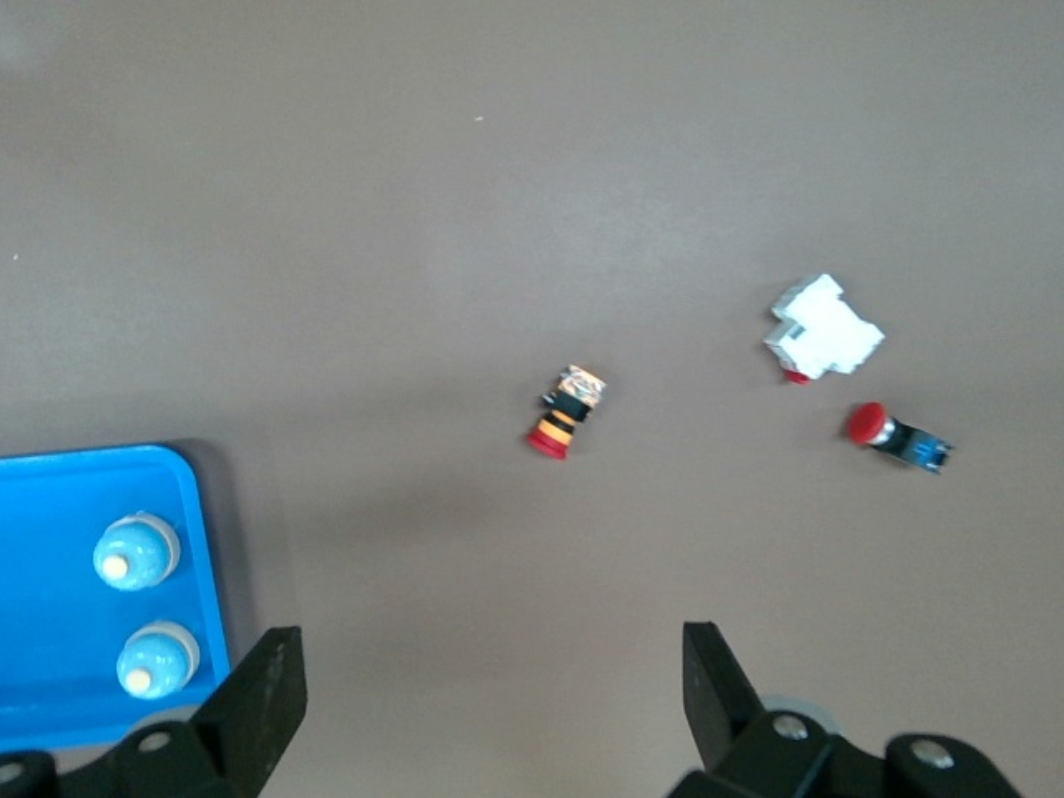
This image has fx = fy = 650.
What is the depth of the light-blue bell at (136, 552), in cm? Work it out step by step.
Physical size ≈ 6.2 cm
Edges: (110, 526), (163, 579)
Apparent size = √((163 - 110)² + (579 - 526)²) = 75 px
Distance from the camera = focal length · physical size / apparent size = 650 · 6.2 / 75 = 53.7 cm
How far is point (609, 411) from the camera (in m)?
0.562
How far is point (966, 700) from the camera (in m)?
0.609
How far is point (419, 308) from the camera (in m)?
0.546
